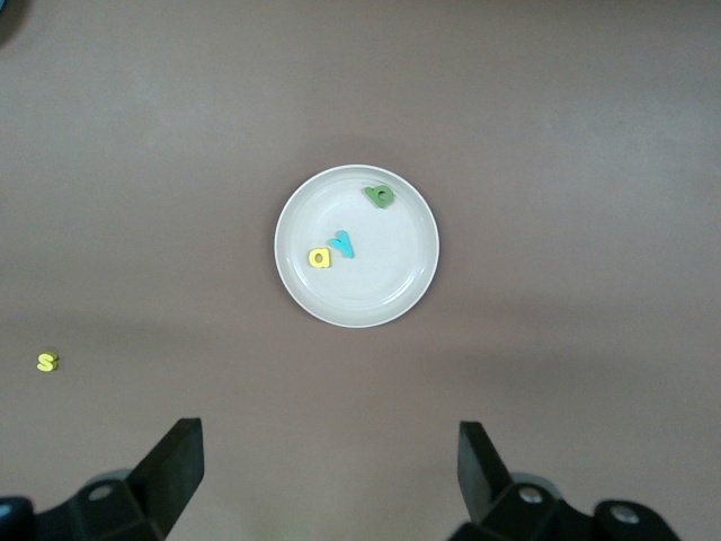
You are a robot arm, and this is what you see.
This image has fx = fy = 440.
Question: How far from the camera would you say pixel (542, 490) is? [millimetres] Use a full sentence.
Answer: From where the picture was taken, pixel (542, 490) is about 105mm away.

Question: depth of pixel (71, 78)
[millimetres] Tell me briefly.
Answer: The range from the camera to pixel (71, 78) is 511mm.

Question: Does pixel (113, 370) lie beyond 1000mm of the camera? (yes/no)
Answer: No.

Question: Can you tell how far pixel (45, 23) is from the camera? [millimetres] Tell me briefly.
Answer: By my estimate, pixel (45, 23) is 500mm from the camera.

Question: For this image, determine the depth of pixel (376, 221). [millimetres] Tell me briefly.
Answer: The distance from the camera to pixel (376, 221) is 538mm.

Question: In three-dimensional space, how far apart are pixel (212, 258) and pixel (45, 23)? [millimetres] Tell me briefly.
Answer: Going straight from pixel (212, 258) to pixel (45, 23) covers 326mm.

